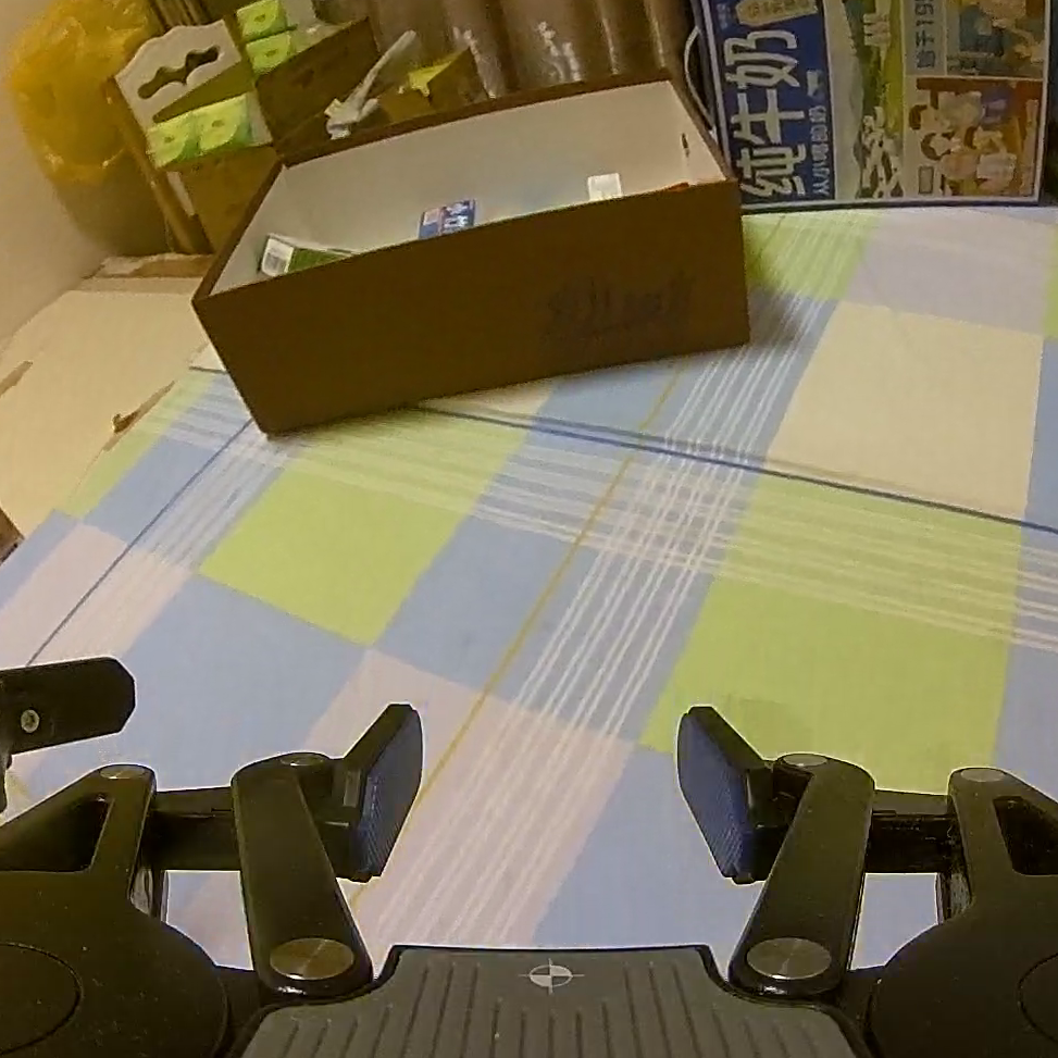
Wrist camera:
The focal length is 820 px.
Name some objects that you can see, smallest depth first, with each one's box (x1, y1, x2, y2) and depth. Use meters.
brown cardboard box: [195, 77, 749, 433]; 0.437 m
brown cardboard box: [378, 47, 487, 123]; 1.218 m

